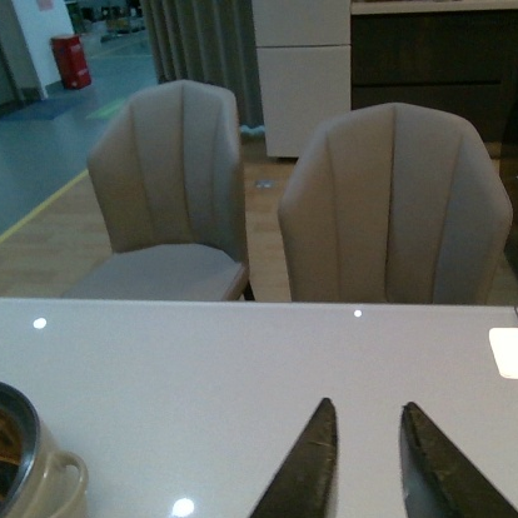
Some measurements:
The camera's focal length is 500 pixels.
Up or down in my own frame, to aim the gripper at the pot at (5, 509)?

Down

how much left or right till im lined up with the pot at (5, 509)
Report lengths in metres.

Left: 0.233m

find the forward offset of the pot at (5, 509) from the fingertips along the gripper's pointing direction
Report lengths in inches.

Around 6.0in

